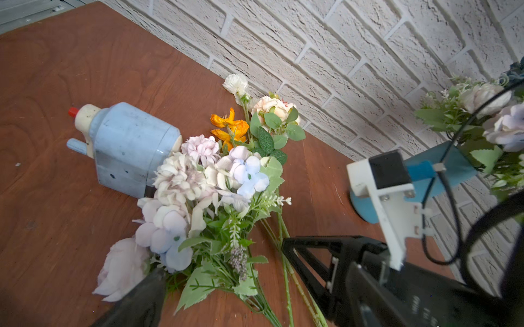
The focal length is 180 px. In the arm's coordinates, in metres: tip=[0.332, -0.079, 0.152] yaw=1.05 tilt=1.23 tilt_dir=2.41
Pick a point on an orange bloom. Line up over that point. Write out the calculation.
Orange bloom: pixel (228, 127)
Going straight down, the gripper lands at: (187, 307)
Offset right in the image ≈ 0.008 m
Offset up in the image ≈ 0.245 m
Image right, in the arm's axes = (cos(yaw), sin(yaw)) = (cos(1.05), sin(1.05)) = (0.498, 0.867)
Image up, in the arm's axes = (-sin(yaw), cos(yaw)) = (-0.867, 0.498)
Move = offset right * image right + offset up * image up = 0.008 * (0.498, 0.867) + 0.245 * (-0.867, 0.498) = (-0.208, 0.129) m
New position = tip + move = (0.332, -0.079) + (-0.208, 0.129) = (0.124, 0.050) m
Length of the move = sqrt((-0.208)^2 + 0.129^2) = 0.245 m
Lined up before the move (within 0.02 m)? 0.245 >= 0.02, so no
